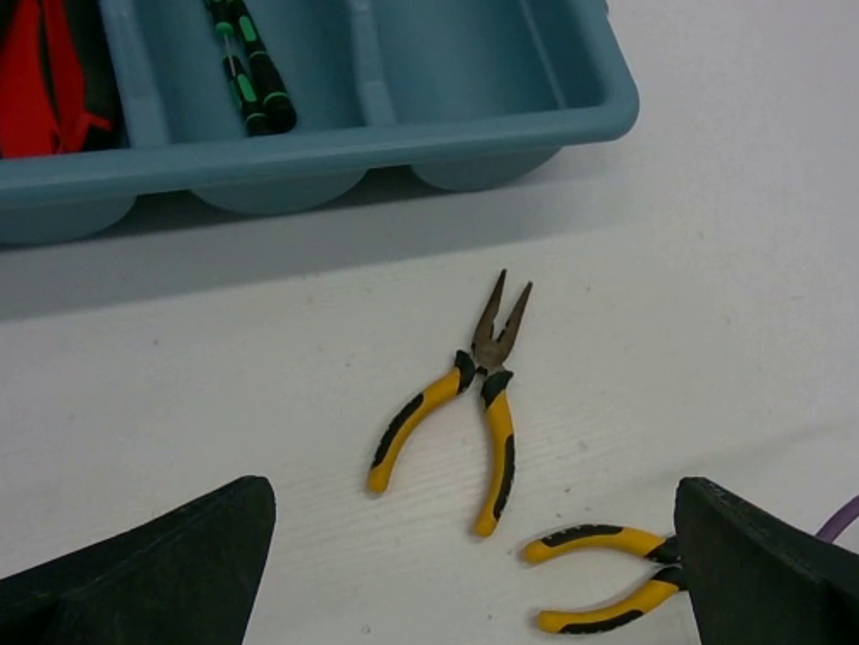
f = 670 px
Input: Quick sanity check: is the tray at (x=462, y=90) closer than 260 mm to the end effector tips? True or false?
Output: False.
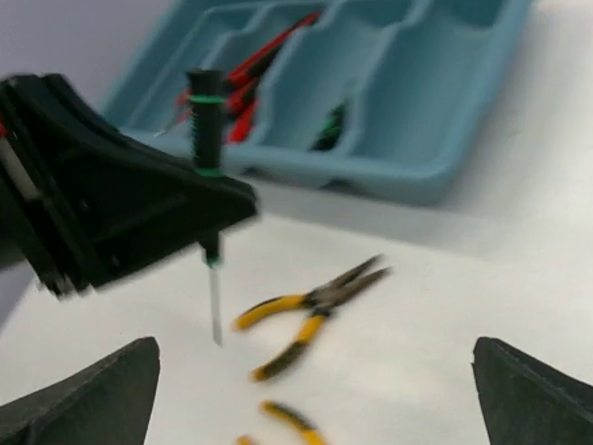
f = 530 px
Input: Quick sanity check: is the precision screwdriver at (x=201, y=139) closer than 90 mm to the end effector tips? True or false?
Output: False.
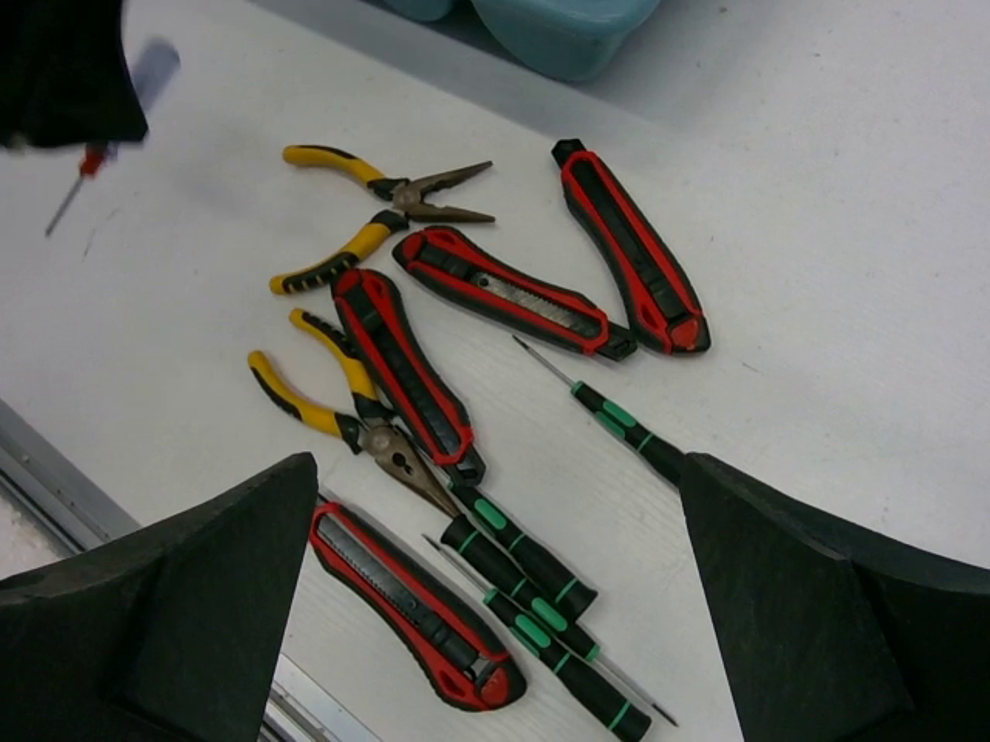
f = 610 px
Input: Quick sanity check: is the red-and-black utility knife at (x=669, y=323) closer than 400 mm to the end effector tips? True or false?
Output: True.
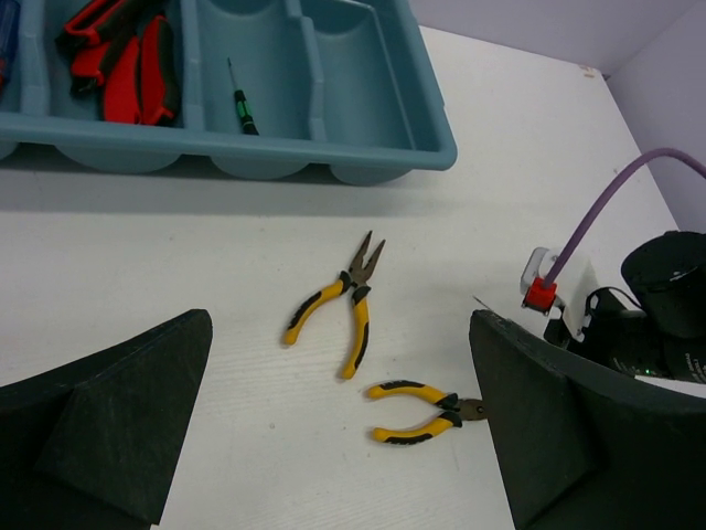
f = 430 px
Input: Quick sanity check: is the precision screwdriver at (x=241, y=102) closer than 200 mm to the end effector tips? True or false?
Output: False.
